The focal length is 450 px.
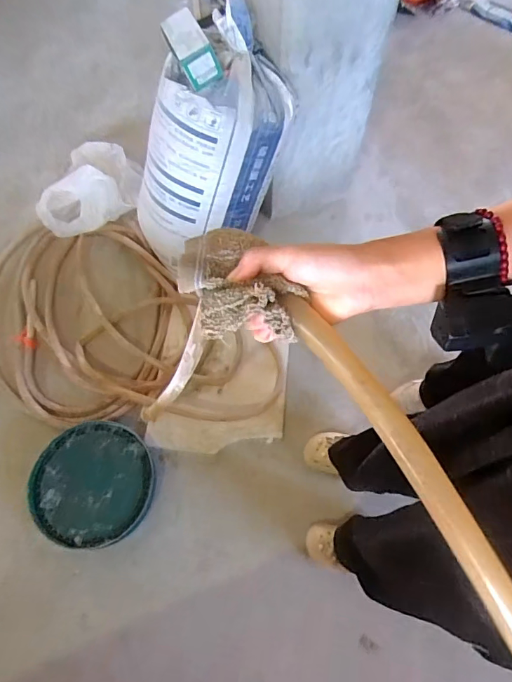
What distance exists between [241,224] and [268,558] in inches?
35.29

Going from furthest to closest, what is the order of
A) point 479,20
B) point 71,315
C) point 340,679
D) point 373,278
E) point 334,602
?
1. point 479,20
2. point 71,315
3. point 334,602
4. point 340,679
5. point 373,278

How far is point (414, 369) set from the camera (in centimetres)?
142.0

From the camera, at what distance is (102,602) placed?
1028 millimetres

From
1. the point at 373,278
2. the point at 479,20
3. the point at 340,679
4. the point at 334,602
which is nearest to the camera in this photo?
the point at 373,278

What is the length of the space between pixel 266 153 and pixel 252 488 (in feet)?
2.834

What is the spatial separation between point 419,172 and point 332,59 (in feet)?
2.321

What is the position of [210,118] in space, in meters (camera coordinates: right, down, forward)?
(-0.105, -0.509, 1.036)

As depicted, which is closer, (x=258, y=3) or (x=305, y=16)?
(x=305, y=16)

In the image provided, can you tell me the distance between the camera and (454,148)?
178.3cm

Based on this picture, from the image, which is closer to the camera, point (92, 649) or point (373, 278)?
point (373, 278)

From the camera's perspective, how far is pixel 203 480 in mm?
1188

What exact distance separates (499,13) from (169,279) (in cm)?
197.4

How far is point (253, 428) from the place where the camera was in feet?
4.040

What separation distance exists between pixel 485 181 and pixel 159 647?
75.45 inches

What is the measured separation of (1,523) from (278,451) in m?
0.697

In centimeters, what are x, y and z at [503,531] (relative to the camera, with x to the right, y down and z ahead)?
(21.7, 16.7, 40.0)

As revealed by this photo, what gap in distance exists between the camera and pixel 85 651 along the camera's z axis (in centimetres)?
99.1

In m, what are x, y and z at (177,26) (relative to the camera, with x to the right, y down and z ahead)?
(-0.173, -0.695, 1.004)

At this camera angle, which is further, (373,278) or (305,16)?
(305,16)

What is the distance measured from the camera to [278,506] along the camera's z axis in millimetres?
1173

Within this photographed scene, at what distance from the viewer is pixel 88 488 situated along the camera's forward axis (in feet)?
3.677

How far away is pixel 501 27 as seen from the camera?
2029mm
